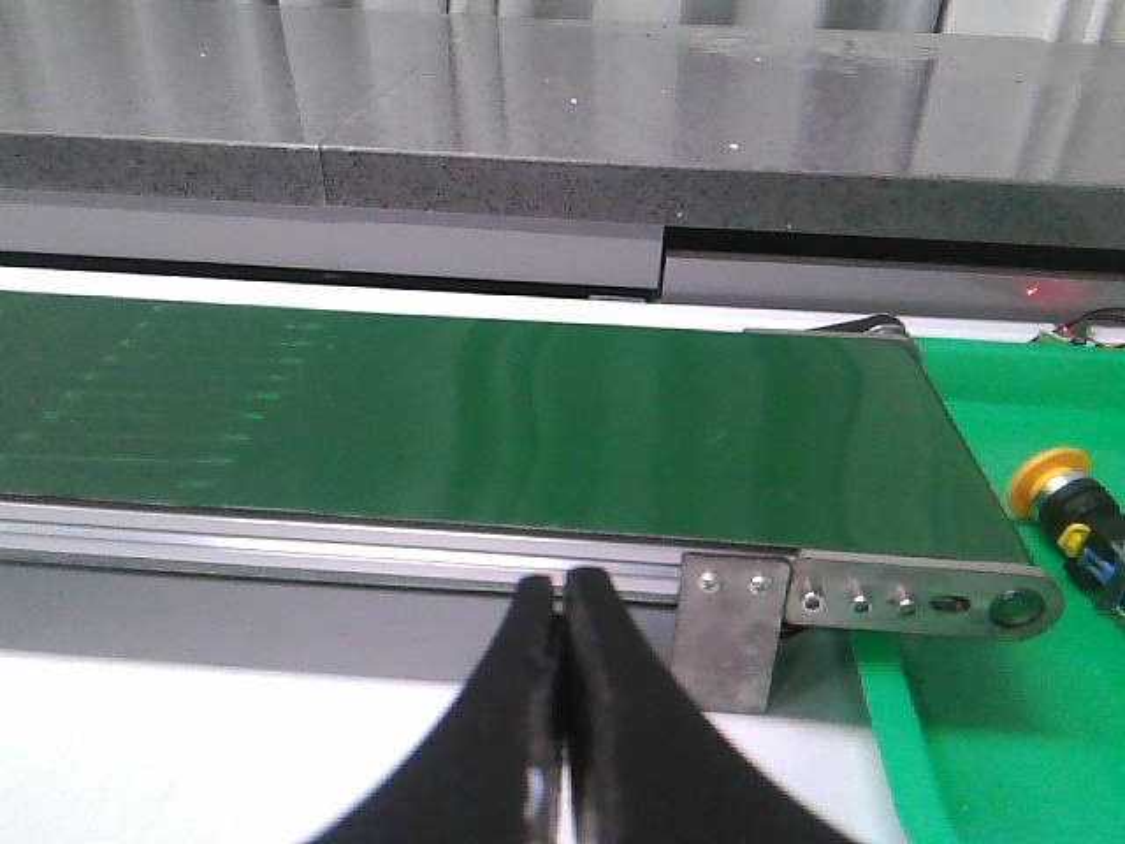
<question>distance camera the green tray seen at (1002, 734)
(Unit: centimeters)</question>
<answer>29.1</answer>
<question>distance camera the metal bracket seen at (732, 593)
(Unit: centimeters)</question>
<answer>27.4</answer>
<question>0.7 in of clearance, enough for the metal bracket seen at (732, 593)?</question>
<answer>No.</answer>
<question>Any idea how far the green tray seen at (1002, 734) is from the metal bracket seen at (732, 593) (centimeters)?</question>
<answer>10.7</answer>
